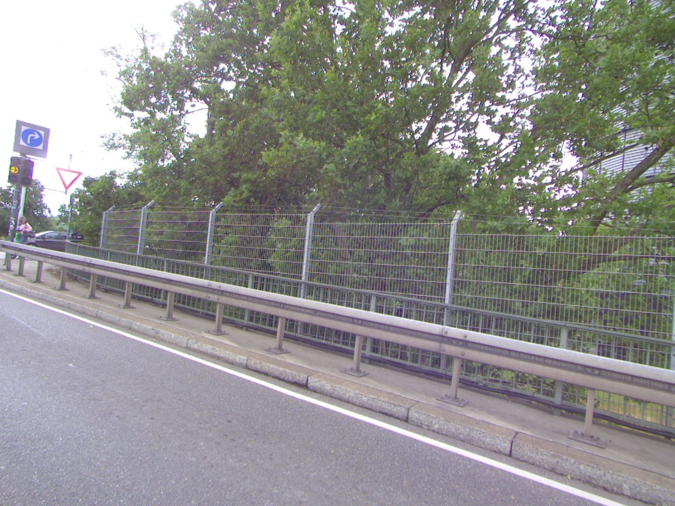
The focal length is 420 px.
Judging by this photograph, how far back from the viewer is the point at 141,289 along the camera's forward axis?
9.43m

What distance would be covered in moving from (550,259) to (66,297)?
361 inches

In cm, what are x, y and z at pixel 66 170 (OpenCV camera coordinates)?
(-949, -276, 1512)

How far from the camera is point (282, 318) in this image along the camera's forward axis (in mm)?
6007

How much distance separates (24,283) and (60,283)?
747mm

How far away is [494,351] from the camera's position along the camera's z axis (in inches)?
174

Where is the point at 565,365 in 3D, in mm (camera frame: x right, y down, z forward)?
(2254, 1071, 4000)

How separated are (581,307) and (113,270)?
8.33 meters

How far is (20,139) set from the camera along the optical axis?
14113 millimetres

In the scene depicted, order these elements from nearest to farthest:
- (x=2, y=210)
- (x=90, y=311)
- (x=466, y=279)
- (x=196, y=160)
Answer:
1. (x=466, y=279)
2. (x=90, y=311)
3. (x=196, y=160)
4. (x=2, y=210)

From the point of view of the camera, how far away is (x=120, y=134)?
20.3 m

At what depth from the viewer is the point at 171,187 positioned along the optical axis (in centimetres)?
1279

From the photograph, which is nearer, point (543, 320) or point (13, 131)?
point (543, 320)

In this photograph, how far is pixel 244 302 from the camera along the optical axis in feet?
21.0

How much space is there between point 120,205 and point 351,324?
14073 mm

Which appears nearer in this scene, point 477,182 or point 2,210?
point 477,182

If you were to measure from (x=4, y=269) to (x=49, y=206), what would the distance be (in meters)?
39.7

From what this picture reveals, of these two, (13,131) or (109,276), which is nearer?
(109,276)

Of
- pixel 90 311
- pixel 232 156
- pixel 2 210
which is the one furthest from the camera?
pixel 2 210

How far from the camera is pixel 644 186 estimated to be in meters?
7.23

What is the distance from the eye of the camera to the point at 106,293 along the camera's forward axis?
10.2 m

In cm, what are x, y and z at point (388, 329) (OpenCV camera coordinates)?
(63, 91, 507)

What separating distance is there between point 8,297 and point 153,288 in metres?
3.60
